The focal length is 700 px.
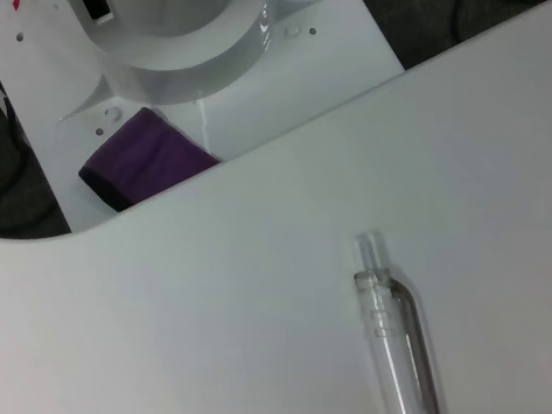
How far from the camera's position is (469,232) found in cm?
22.0

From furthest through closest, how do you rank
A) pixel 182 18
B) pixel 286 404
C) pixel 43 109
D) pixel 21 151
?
pixel 21 151 → pixel 43 109 → pixel 182 18 → pixel 286 404

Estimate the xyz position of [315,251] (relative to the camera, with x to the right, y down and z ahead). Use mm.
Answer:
(12, 14, 217)

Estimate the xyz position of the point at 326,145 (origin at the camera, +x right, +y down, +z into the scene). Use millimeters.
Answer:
(16, -20, 224)

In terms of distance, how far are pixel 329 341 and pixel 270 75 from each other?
0.591 meters

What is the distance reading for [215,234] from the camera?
0.713 feet

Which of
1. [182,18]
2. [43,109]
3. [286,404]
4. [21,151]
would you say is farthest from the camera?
[21,151]

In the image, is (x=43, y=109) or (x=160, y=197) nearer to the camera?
(x=160, y=197)

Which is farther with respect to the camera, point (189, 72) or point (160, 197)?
point (189, 72)

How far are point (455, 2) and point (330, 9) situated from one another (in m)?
0.374

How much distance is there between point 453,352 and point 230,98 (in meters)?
0.585

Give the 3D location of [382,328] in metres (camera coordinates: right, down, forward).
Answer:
(0.031, 0.036, 0.212)

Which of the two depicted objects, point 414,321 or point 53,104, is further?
point 53,104

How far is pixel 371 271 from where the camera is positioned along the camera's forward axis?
0.707ft

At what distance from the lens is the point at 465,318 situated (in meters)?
0.214

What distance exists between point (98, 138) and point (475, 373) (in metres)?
0.616

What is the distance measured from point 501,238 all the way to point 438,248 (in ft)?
0.065

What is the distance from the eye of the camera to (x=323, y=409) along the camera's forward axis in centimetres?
20.7

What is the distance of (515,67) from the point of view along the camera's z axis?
0.231m

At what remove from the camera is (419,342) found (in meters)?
0.212

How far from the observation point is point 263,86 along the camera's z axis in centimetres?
76.9

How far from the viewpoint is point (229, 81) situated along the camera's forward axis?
0.753 meters

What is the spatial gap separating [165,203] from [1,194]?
89.0 cm
